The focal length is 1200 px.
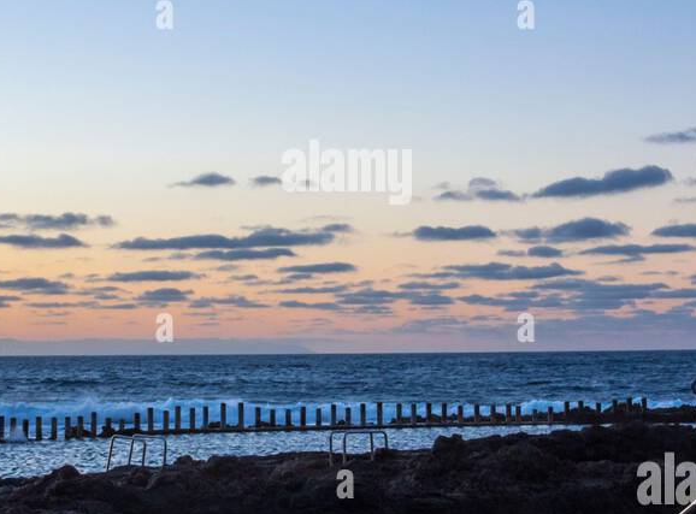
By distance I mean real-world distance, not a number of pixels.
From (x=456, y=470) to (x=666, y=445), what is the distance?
6244mm

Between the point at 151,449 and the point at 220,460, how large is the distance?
57.9 feet

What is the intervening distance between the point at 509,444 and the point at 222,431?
26.0 meters

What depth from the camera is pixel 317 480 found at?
23.2 metres

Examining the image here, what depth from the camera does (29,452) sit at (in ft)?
138

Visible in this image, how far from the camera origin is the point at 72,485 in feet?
71.1

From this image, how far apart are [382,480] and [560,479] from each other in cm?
369

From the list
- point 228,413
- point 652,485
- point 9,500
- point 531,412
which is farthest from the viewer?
point 228,413

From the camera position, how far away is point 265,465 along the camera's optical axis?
26.6m

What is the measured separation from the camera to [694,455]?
93.2ft

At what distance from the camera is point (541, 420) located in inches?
2165

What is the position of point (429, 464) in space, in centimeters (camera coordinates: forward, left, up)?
(2543, -171, -437)

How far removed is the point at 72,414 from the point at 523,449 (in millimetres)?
45214

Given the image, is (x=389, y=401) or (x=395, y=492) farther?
(x=389, y=401)

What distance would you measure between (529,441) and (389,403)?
47.1m

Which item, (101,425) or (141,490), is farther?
(101,425)

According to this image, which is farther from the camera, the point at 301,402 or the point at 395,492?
the point at 301,402

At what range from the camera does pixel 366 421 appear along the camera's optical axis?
2240 inches

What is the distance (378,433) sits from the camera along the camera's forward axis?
47.9 metres

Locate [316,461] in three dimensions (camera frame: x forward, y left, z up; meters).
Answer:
(26.00, 0.69, -4.42)

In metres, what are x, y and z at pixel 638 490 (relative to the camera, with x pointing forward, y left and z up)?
(24.36, -5.86, -4.72)

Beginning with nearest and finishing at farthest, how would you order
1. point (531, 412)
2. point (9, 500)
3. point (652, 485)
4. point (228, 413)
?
1. point (9, 500)
2. point (652, 485)
3. point (531, 412)
4. point (228, 413)

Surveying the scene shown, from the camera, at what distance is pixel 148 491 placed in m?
22.3
